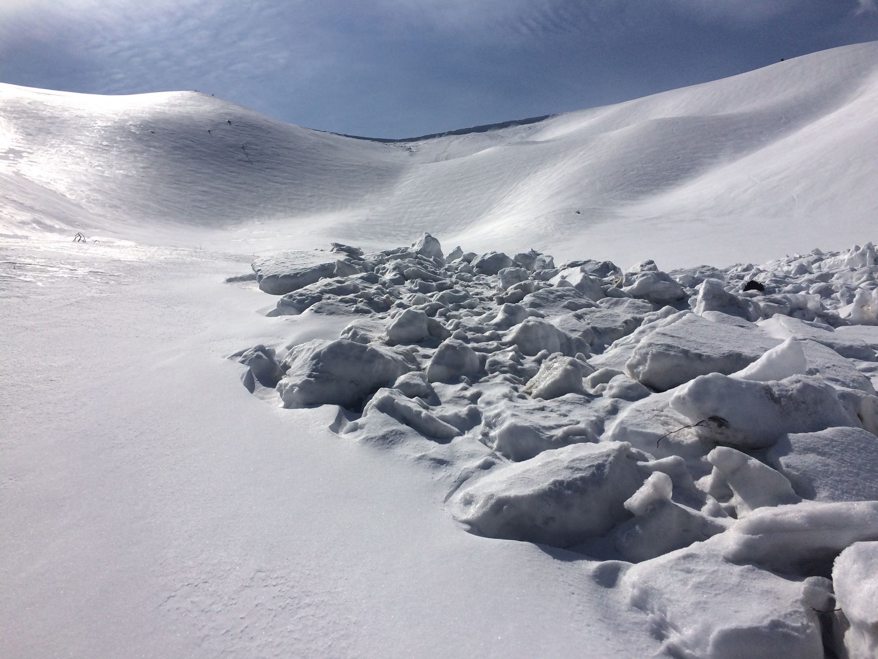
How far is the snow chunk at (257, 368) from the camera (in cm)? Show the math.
Opposite edges: (255, 345), (273, 387)
Physical size ~ 22.6 cm
Apparent size = sqrt((273 - 255)**2 + (387 - 345)**2) = 46 px
Focal length ~ 510 px
Distance from the camera = focal length * physical size / apparent size = 510 * 22.6 / 46 = 250.6 cm
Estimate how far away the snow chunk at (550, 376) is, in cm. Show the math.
Opposite edges: (524, 389), (584, 389)
Physical size ~ 27.5 cm
Apparent size = 584 - 524 = 60 px
Distance from the camera = focal length * physical size / apparent size = 510 * 27.5 / 60 = 233.8 cm
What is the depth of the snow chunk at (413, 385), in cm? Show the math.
Opposite edges: (391, 387), (438, 399)
Physical size ~ 21.7 cm
Apparent size = sqrt((438 - 391)**2 + (399 - 387)**2) = 49 px
Distance from the camera = focal length * physical size / apparent size = 510 * 21.7 / 49 = 225.9 cm
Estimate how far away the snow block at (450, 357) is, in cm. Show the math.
Opposite edges: (426, 369), (480, 369)
Physical size ~ 27.4 cm
Apparent size = 480 - 426 = 54 px
Distance from the camera = focal length * physical size / apparent size = 510 * 27.4 / 54 = 258.8 cm
